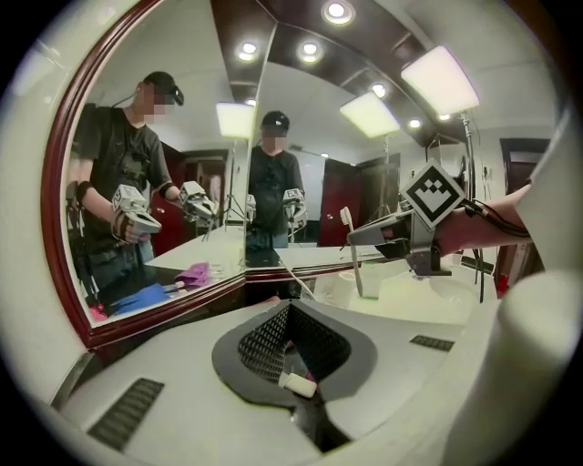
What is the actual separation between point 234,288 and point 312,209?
73.54 inches

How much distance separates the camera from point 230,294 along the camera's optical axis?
0.329 m

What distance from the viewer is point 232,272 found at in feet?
1.102

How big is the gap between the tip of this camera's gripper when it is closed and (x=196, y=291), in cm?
25.6

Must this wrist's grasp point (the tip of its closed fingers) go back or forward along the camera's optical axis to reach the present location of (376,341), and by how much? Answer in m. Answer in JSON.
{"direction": "back", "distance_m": 0.063}

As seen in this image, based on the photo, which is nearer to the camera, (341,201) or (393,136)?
(393,136)

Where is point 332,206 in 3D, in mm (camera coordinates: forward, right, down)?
(1971, 658, -371)

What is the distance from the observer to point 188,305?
225 millimetres

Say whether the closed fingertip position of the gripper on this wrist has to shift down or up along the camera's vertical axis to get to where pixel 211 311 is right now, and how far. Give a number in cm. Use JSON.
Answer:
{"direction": "down", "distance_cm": 14.2}

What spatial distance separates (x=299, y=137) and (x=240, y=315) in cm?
219.6

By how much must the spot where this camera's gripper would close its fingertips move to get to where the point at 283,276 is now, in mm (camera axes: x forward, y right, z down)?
(294, -20, 85)

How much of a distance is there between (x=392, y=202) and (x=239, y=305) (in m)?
1.939

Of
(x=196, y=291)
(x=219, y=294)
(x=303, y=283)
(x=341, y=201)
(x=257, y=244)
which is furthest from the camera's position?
(x=341, y=201)

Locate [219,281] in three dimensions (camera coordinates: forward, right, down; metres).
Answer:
(0.297, -0.164, 0.122)

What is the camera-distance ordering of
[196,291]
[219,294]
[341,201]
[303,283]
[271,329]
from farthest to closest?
[341,201], [303,283], [219,294], [196,291], [271,329]

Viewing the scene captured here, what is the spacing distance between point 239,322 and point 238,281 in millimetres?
305

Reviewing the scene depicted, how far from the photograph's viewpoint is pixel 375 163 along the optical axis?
1772 mm

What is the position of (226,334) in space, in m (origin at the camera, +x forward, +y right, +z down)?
(0.058, -0.032, 0.055)

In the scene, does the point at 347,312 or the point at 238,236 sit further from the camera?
the point at 238,236

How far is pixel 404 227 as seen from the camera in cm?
16.3

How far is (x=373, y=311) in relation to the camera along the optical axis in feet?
1.264

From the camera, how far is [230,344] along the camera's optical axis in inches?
2.01

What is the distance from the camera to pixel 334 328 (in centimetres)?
6.3

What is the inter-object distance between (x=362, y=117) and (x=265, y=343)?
126.3cm

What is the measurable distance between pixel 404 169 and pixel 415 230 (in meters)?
1.865

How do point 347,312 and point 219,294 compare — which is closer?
point 347,312

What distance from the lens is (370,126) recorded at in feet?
2.694
